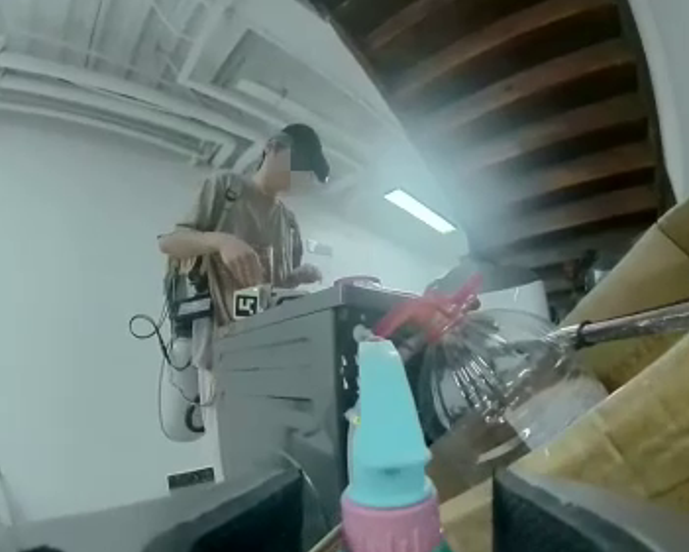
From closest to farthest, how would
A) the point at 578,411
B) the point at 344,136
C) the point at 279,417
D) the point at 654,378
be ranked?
the point at 654,378
the point at 578,411
the point at 279,417
the point at 344,136

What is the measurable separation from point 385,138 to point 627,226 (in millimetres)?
1750

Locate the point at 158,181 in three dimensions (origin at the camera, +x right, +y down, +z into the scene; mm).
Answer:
(-1260, -660, 1898)

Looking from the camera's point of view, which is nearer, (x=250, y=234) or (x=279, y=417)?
(x=279, y=417)

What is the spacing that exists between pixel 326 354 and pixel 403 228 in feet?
10.292

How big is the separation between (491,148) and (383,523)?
180.5cm

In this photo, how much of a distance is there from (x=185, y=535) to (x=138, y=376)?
6.520 feet

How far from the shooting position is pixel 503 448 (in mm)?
271

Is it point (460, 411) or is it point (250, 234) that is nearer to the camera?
point (460, 411)

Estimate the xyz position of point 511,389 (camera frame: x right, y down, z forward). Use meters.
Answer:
(0.192, 0.129, 0.291)

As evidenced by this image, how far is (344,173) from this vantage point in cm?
248.8

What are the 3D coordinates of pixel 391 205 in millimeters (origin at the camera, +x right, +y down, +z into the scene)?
(462, -722, 2986)

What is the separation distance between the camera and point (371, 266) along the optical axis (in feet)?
9.759

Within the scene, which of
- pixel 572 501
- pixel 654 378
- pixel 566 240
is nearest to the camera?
pixel 572 501

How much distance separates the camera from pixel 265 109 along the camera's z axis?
1.776m

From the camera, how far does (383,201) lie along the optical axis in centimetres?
292.8

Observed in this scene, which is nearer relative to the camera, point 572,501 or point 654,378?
point 572,501

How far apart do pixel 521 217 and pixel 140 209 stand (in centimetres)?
242.7

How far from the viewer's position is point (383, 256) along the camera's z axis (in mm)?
3122

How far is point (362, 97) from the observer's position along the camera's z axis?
1740 mm

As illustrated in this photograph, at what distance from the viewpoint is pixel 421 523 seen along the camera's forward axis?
61 mm

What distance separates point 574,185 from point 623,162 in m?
0.298

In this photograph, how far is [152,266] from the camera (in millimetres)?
1768
